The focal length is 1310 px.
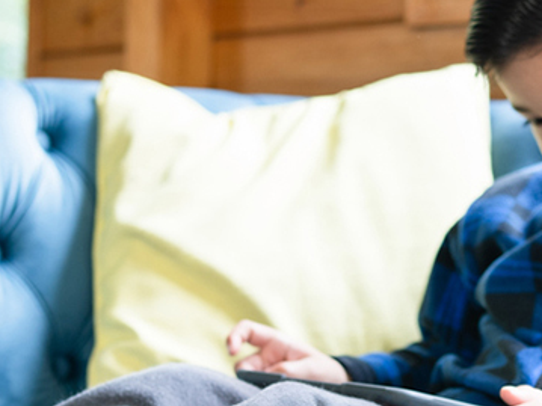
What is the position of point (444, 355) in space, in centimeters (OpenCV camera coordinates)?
(17, 15, 127)

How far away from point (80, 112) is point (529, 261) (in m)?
0.63

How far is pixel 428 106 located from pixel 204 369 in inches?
21.1

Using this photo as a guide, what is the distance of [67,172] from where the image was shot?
157cm

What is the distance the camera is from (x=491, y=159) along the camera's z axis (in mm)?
1508

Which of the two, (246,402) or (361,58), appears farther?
(361,58)

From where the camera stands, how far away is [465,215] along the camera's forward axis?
4.36 ft

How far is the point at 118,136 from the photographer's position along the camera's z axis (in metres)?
1.54

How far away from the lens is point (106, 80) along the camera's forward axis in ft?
5.33

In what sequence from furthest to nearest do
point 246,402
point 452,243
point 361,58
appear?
point 361,58 → point 452,243 → point 246,402

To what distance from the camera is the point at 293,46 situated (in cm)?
212

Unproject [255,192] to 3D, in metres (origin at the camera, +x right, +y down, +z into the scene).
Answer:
(-0.02, -0.01, 1.46)

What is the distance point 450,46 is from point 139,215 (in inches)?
23.2

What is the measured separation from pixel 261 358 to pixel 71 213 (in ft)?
1.25

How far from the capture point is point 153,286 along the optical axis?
1417 millimetres

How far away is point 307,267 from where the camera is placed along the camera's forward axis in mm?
1408

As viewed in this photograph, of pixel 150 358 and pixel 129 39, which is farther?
pixel 129 39

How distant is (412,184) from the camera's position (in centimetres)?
144

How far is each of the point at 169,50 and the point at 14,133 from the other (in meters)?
0.72

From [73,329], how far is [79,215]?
136 mm

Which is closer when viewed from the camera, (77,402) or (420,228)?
(77,402)

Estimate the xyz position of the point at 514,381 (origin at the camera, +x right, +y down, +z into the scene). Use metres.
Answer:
(0.21, 0.15, 1.12)

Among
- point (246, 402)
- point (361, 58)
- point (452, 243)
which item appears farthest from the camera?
point (361, 58)
